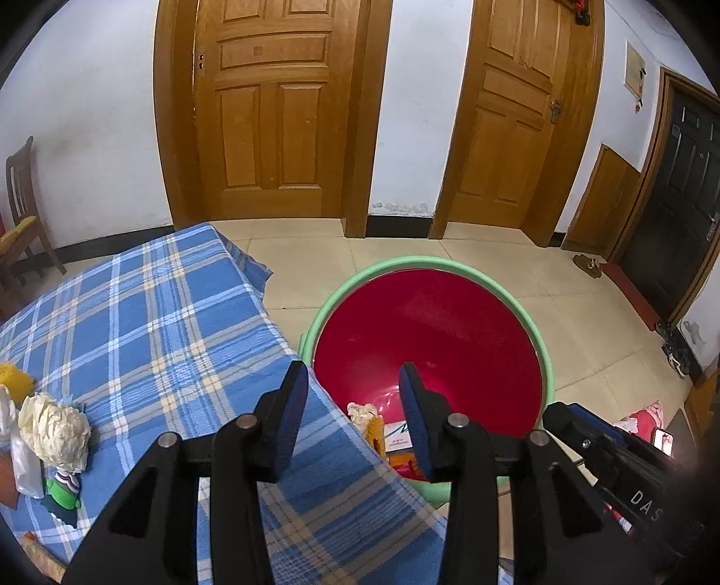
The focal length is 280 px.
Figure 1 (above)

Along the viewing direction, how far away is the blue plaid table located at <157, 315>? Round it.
0.21 m

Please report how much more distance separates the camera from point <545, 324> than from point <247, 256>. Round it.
0.60 m

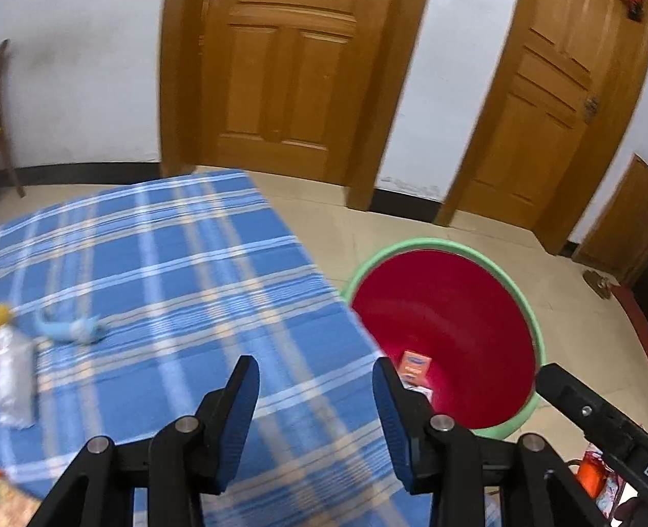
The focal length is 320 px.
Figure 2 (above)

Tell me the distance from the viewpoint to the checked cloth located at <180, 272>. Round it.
0.25 m

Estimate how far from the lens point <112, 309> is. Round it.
0.21 m

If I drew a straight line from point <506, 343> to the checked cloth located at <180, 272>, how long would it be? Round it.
0.38 m

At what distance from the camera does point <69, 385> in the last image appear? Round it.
0.15 m

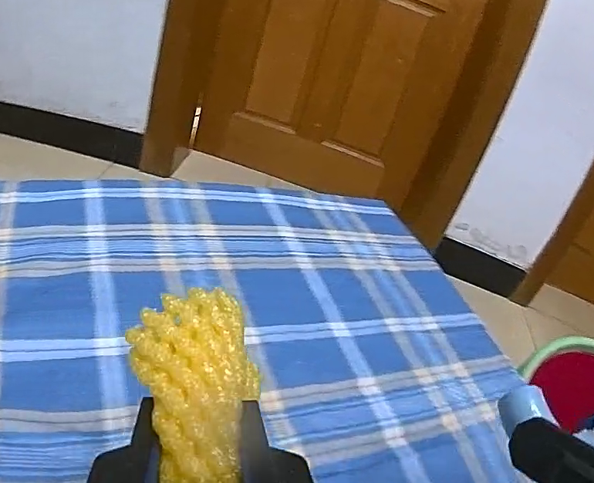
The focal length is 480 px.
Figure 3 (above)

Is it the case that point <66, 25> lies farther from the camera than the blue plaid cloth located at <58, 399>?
yep

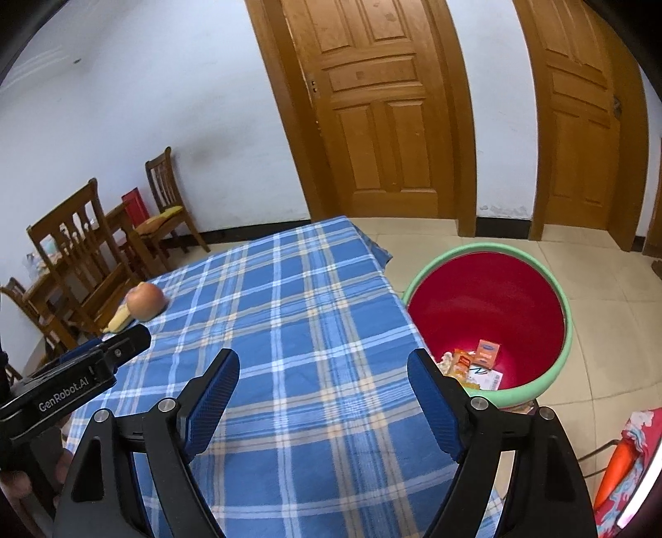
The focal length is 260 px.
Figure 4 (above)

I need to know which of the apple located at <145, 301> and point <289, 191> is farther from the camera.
point <289, 191>

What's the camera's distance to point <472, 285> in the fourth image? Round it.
0.37 m

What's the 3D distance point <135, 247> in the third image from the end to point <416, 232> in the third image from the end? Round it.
1.29 m

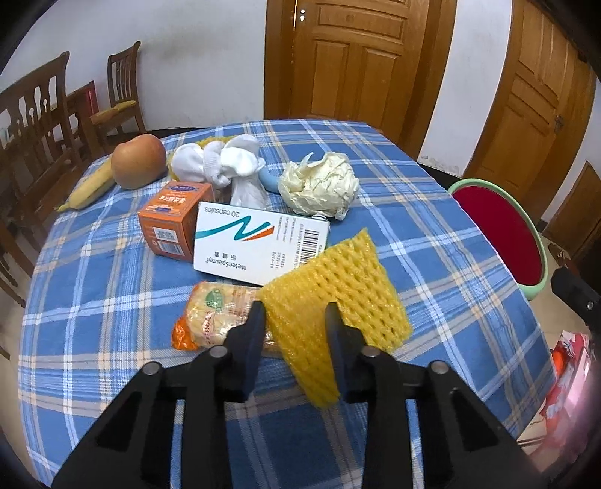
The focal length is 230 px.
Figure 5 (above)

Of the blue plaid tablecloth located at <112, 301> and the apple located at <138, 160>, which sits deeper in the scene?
the apple

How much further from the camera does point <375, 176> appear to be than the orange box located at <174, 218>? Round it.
0.13 m

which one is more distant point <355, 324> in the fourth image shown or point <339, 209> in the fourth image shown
point <339, 209> in the fourth image shown

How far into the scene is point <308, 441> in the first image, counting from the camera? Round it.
0.15 m

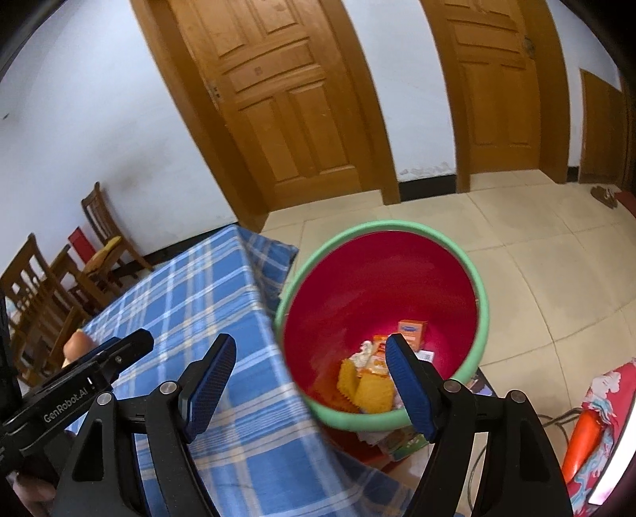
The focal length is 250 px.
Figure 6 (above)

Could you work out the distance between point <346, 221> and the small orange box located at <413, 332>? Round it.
1.01 m

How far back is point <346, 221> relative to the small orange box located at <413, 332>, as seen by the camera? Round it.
0.93 m

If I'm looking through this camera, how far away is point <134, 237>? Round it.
1.63 m

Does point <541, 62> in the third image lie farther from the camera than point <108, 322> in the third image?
yep

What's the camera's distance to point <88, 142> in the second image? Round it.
1.13 m

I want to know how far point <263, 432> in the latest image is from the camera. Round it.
0.16 m

